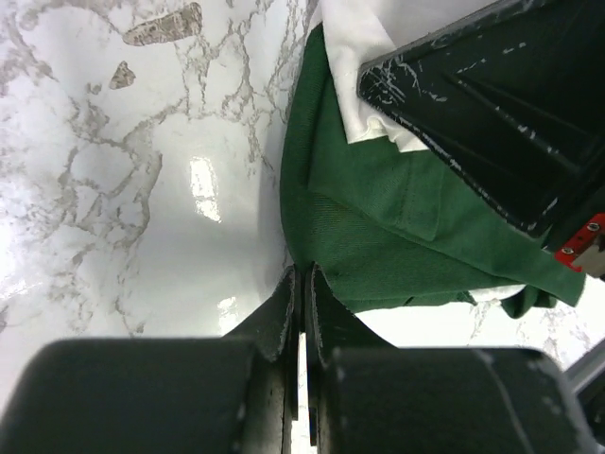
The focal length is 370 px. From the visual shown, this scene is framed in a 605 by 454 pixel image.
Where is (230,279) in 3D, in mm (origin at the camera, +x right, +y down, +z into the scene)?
(-31, 20, 147)

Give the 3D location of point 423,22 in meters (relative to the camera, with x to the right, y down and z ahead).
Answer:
(0.047, -0.083, 0.148)

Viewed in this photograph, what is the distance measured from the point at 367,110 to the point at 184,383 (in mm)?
124

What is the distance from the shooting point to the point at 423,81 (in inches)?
4.33

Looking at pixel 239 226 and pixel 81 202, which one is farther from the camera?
pixel 239 226

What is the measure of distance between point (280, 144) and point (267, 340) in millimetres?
89

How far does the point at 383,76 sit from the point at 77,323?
0.424 feet

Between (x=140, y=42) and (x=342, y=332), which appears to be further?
(x=140, y=42)

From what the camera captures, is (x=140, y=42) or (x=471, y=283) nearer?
(x=140, y=42)

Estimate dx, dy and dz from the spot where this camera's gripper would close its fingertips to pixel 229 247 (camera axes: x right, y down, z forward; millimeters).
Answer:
(-29, -11, -6)

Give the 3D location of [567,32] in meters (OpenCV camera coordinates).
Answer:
(0.056, -0.042, 0.078)

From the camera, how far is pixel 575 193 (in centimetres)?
9.2

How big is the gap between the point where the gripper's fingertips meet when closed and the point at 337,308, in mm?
53

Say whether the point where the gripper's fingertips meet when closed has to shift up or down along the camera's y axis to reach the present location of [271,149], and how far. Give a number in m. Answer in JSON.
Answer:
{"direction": "up", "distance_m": 0.049}

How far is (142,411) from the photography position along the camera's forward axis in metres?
0.030

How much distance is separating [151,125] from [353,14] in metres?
0.083

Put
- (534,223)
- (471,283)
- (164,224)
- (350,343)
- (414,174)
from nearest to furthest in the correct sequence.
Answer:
(350,343)
(534,223)
(164,224)
(414,174)
(471,283)

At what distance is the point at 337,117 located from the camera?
0.144 metres

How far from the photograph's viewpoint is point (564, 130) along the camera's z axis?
0.292 ft

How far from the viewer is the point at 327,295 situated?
0.351ft

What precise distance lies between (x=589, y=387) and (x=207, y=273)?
0.463m

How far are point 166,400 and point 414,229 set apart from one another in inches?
5.88

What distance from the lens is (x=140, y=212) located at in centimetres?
12.3

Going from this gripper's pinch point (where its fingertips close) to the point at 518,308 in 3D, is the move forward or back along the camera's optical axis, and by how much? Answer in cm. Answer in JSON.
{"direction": "forward", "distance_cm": 9.6}

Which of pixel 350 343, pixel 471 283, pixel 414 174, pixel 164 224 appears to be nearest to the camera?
pixel 350 343

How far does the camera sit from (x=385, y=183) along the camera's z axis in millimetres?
156

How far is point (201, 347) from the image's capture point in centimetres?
3.4
